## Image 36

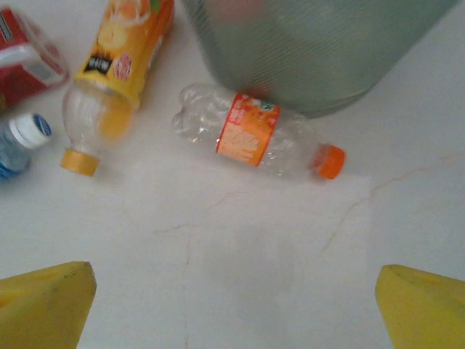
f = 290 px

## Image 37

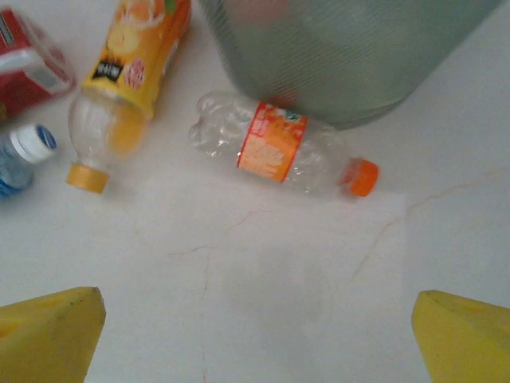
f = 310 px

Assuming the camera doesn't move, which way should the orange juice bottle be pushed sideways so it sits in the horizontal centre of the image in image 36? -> Right
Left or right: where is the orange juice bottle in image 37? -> Left
